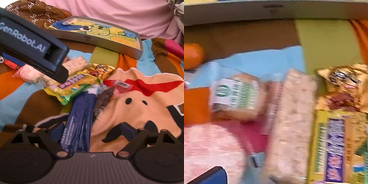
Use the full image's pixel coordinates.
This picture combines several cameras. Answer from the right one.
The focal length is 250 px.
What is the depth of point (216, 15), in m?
0.27
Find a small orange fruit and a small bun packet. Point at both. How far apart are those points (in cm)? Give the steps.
Small orange fruit: at (188, 55), depth ≈ 25.1 cm
Small bun packet: at (237, 96), depth ≈ 23.2 cm
Offset in the image plane ≈ 8.2 cm
Depth offset = 25.1 - 23.2 = 1.9 cm
Distance = sqrt(offset in the image plane^2 + depth offset^2) = sqrt(8.2^2 + 1.9^2) = 8.4 cm
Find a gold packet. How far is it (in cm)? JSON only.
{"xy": [345, 82], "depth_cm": 27.9}
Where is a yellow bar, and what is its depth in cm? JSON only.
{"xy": [341, 145], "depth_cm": 21.8}
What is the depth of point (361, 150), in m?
0.21
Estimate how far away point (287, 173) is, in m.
0.19
